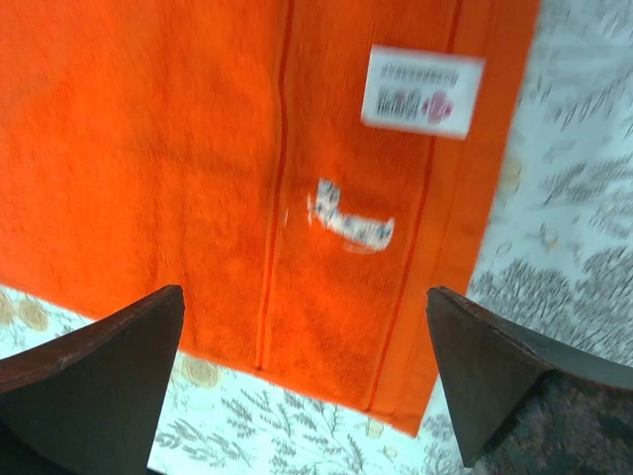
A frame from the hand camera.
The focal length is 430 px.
How far off is the spot at pixel (514, 77) from whoever took this picture? Round it. Tell me briefly.
Answer: The spot at pixel (514, 77) has a depth from the camera of 18 centimetres.
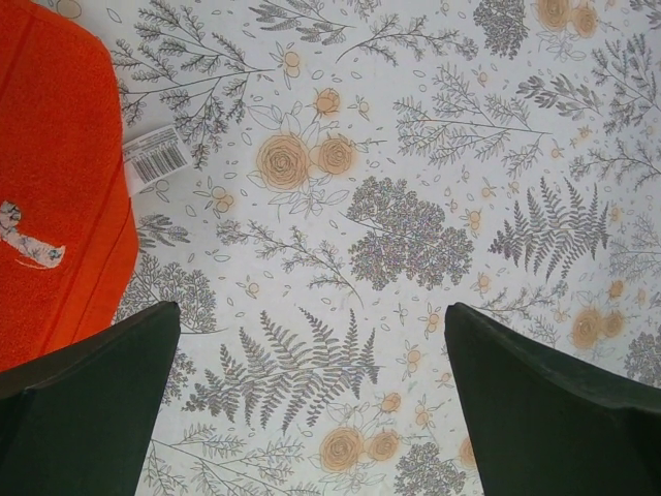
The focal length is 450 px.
How far off is the spot at pixel (79, 176) from whoever took this picture? Round it. Tell me briefly.
Answer: The spot at pixel (79, 176) has a depth from the camera of 26 centimetres.
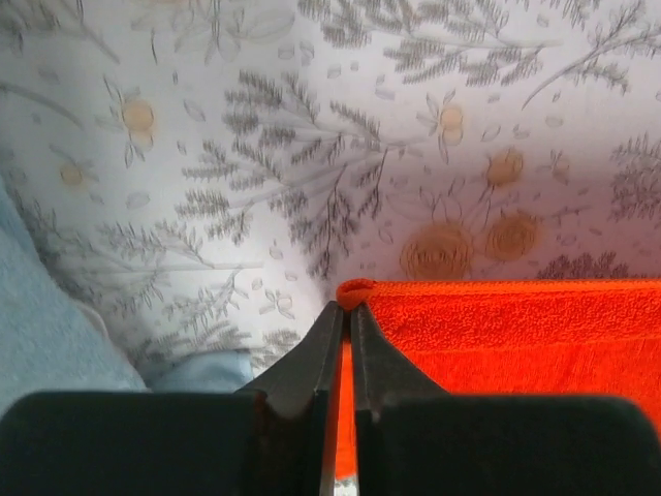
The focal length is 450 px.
How far off is the spot at pixel (655, 31) from whoever took this picture? Round it. Tell me briefly.
Answer: The spot at pixel (655, 31) has a depth from the camera of 19 centimetres.
